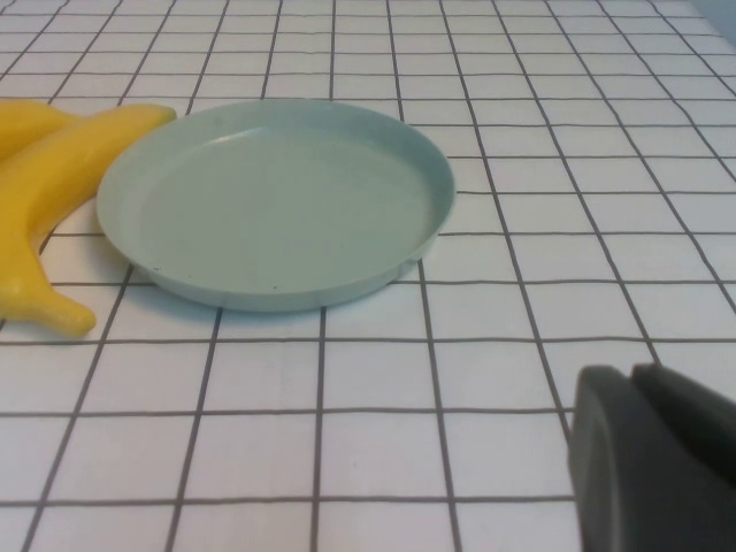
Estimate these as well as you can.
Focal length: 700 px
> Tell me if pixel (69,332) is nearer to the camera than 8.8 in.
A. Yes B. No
B
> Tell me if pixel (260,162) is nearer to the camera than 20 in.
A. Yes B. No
A
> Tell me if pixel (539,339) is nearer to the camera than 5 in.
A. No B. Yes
A
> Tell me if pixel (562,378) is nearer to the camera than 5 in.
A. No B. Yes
A
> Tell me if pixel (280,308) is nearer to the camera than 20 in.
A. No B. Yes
B
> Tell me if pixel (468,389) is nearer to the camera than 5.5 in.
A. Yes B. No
B
